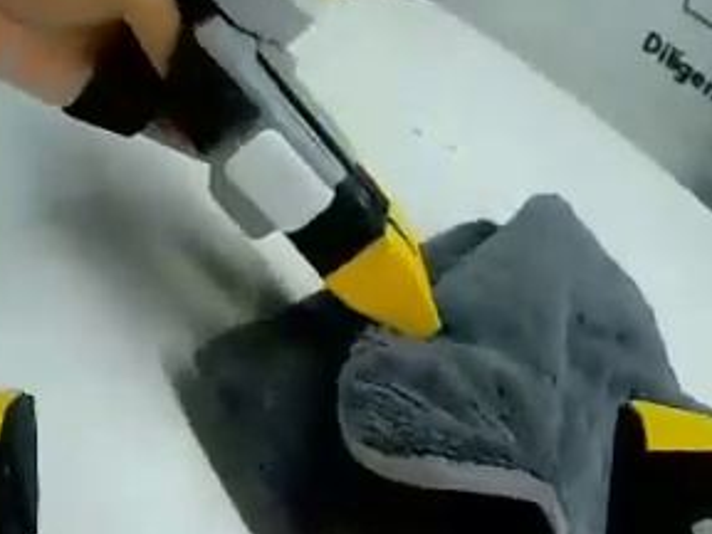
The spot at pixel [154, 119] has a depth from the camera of 18.0 centimetres.
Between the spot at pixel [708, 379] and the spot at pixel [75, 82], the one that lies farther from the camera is the spot at pixel [708, 379].
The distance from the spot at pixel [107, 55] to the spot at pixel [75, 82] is 1.6 centimetres.
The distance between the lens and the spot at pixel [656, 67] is 210.1 centimetres.
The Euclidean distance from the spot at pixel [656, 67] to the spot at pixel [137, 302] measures 262.5 centimetres.
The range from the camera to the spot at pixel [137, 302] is 20.3 centimetres.
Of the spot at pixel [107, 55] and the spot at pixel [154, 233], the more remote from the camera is the spot at pixel [154, 233].
